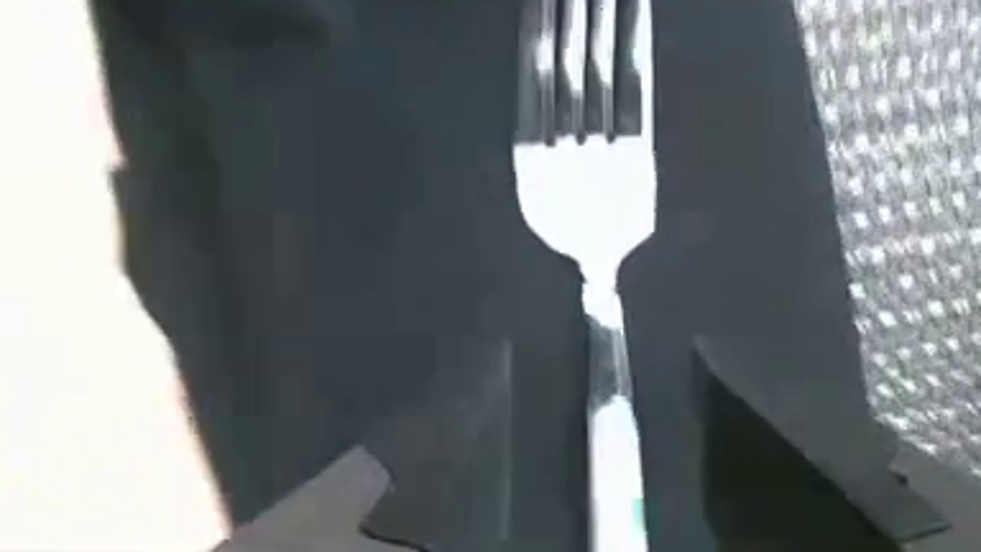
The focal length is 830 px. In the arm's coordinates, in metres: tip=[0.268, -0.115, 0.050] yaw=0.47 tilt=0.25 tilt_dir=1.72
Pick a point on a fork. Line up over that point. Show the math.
Fork: pixel (591, 200)
Going straight down, the gripper lands at: (556, 298)
Offset right in the image ≈ 0.007 m
Offset up in the image ≈ 0.019 m
Image right, in the arm's axes = (cos(yaw), sin(yaw)) = (cos(0.47), sin(0.47)) = (0.892, 0.453)
Image up, in the arm's axes = (-sin(yaw), cos(yaw)) = (-0.453, 0.892)
Move = offset right × image right + offset up × image up = 0.007 × (0.892, 0.453) + 0.019 × (-0.453, 0.892) = (-0.002, 0.020) m
Goal = tip + move = (0.268, -0.115) + (-0.002, 0.020) = (0.266, -0.095) m
Distance to move = √((-0.002)² + 0.020²) = 0.02010 m
Lined up to begin with (within 0.02 m)? 0.02010 ≥ 0.02, so no
